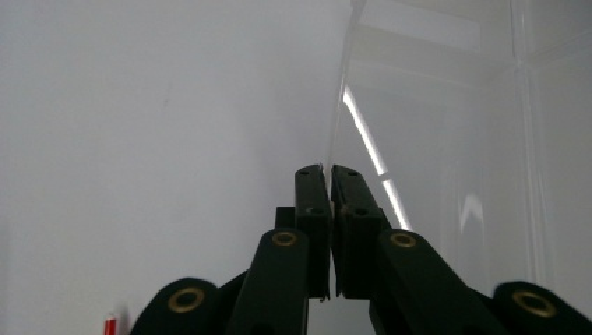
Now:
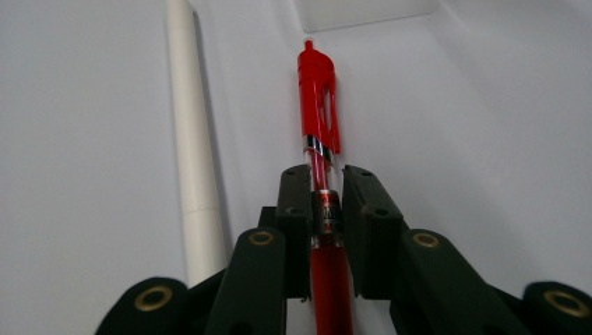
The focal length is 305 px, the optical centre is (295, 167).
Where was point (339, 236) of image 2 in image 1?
moved
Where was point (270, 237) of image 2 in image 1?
on the gripper
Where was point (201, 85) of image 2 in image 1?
out of view
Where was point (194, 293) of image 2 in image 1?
on the gripper
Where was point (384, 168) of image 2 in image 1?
out of view
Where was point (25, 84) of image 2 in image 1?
out of view
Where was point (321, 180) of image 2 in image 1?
moved
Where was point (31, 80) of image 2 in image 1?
out of view
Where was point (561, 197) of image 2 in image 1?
out of view
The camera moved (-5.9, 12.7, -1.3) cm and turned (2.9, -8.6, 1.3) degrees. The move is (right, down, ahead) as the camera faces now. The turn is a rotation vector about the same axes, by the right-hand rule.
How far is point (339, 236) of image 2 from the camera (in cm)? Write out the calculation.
Same point in image 1: it moved, so can't triangulate
Depth ≈ 8.8 cm
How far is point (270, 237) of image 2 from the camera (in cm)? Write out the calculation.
Same point in image 1: it moves with the camera, so can't triangulate
Depth ≈ 6.8 cm
